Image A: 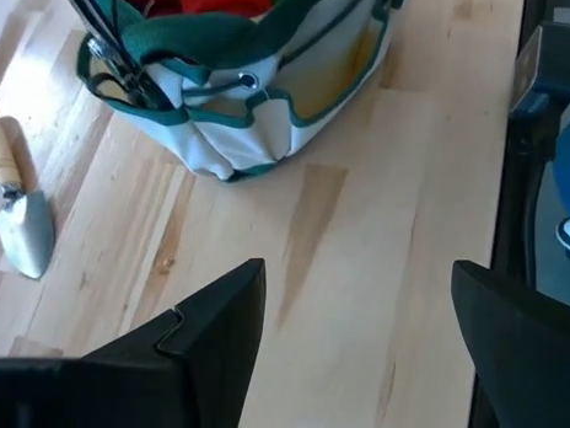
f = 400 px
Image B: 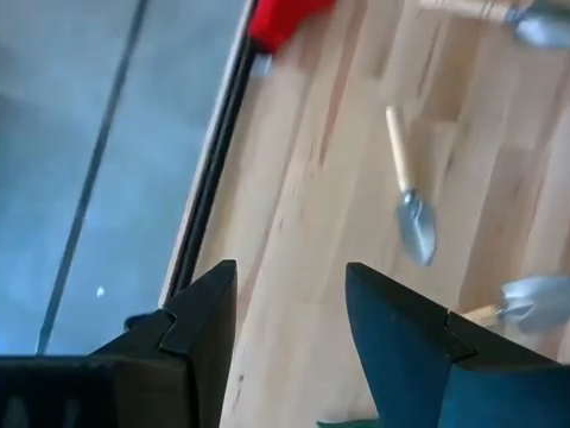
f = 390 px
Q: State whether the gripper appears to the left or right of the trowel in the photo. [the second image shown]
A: Left
